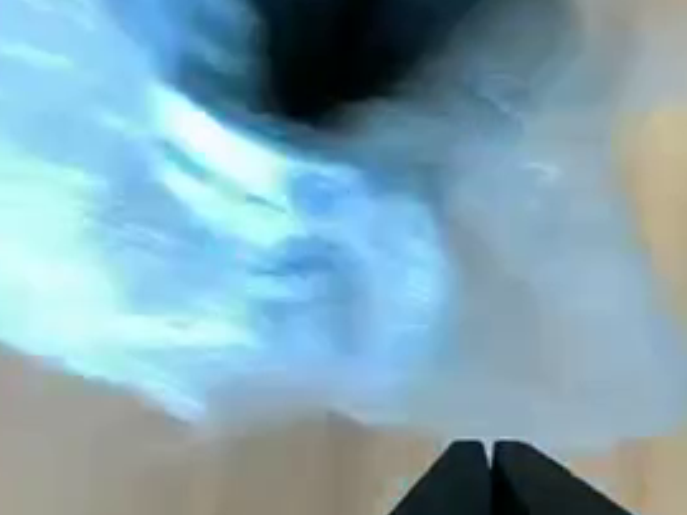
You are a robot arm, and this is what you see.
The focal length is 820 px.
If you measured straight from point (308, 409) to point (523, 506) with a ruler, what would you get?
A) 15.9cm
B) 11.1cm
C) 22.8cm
A) 15.9cm
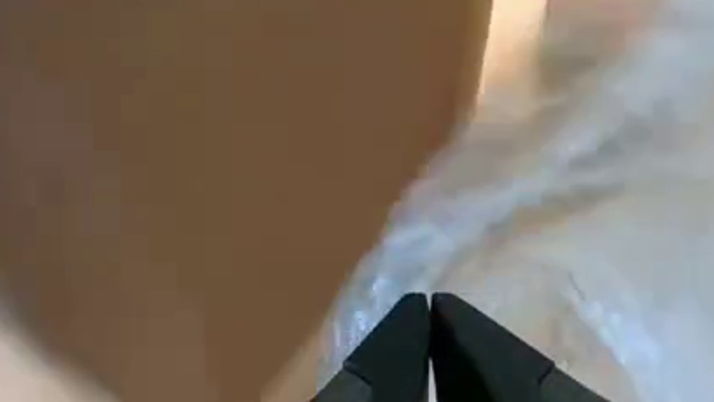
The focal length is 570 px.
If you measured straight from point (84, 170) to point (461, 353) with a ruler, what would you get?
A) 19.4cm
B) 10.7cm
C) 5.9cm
B) 10.7cm
